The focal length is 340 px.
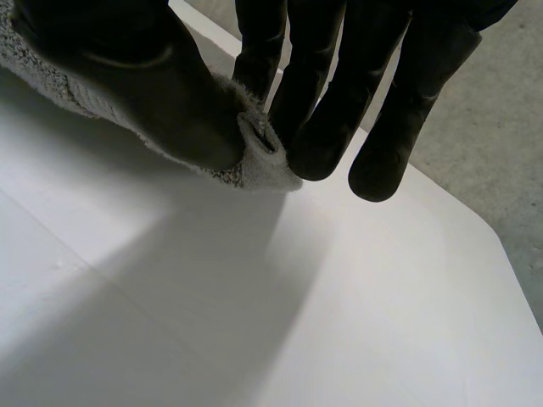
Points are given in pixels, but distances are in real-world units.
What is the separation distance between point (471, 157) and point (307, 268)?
48.1 cm

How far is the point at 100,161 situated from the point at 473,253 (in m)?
0.43

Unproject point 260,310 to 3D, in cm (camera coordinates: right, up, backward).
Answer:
(-0.4, -5.7, -17.3)

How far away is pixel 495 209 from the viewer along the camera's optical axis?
1.884 feet

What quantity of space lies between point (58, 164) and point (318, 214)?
0.18 m

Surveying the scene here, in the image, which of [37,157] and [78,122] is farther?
[78,122]

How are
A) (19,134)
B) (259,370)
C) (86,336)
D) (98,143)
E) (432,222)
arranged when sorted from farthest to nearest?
(432,222)
(98,143)
(19,134)
(259,370)
(86,336)

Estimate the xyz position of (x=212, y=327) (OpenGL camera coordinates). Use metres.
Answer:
(-0.026, -0.058, -0.153)

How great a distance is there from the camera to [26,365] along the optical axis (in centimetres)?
10.8

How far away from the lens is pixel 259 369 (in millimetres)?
150

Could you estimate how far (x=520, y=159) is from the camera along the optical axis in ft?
1.75

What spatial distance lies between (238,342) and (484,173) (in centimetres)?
56.8

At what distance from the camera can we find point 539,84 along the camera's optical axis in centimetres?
49.0

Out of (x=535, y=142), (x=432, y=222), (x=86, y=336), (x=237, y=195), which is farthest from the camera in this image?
(x=535, y=142)

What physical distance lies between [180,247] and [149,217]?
24 millimetres

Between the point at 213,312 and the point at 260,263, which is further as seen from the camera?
the point at 260,263

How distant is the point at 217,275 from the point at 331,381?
0.254ft

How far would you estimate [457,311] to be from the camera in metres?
0.28

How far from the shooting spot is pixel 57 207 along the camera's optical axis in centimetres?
15.5

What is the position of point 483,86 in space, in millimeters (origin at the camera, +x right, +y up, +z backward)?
(335, 179, -517)

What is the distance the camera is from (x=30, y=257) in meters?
0.13

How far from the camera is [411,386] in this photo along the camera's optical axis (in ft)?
0.63

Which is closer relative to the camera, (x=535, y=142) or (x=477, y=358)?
(x=477, y=358)
